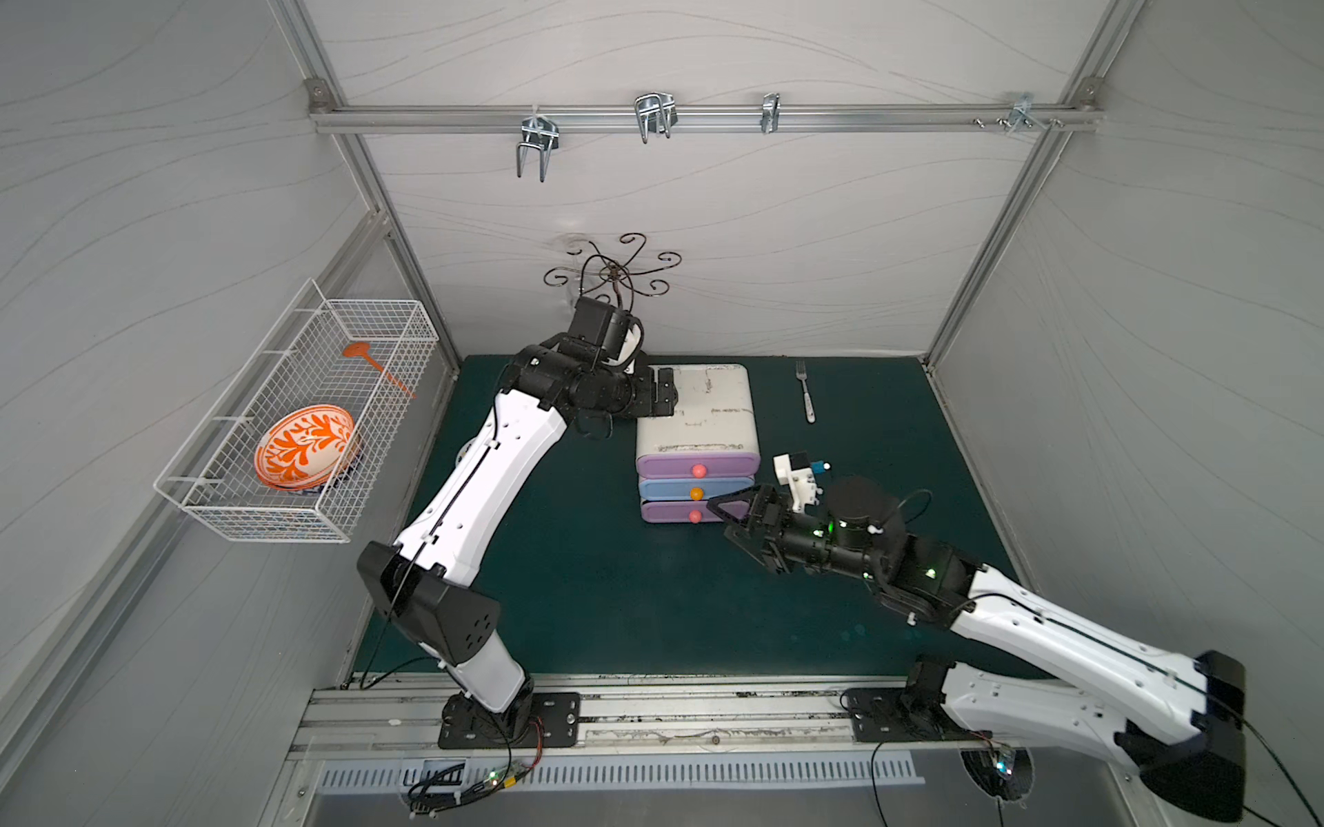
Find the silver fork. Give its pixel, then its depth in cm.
(799, 366), 121.8 cm
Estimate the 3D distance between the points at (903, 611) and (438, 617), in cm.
44.0
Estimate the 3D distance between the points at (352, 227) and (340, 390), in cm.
32.9
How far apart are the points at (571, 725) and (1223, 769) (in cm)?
69.9
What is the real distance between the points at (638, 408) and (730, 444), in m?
0.198
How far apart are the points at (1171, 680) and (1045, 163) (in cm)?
83.3
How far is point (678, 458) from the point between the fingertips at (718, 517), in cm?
14.8
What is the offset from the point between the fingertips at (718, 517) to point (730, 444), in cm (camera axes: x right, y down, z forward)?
2.9, -8.7, 12.2
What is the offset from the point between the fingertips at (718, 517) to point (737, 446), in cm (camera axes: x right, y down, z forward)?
4.0, -8.5, 12.2
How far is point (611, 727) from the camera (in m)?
0.742
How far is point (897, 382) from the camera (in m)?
1.203
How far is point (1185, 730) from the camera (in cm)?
40.8
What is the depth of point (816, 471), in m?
0.659
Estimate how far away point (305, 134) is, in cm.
77.2
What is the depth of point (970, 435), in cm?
115.0
